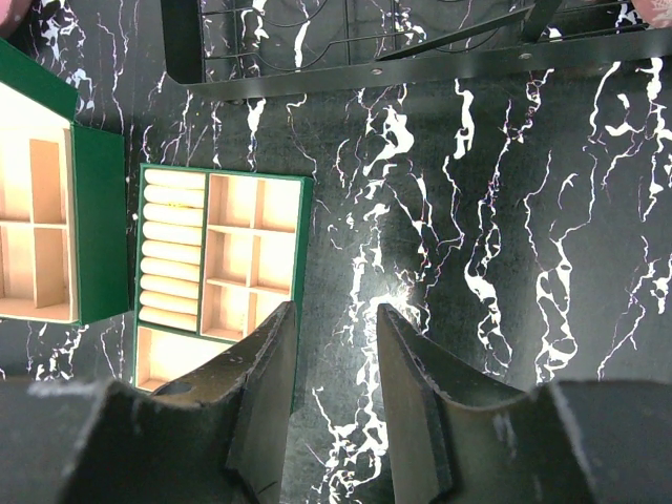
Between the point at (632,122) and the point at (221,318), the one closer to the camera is the point at (632,122).
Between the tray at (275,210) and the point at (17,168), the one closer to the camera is the tray at (275,210).
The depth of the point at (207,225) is 0.356 meters.
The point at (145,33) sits 0.377 meters from the camera.
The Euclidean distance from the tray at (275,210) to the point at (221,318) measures 0.114 meters.
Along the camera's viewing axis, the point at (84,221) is 0.352 meters out.
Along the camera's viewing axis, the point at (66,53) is 0.398 meters out.
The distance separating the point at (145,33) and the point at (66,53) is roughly 0.090 meters.
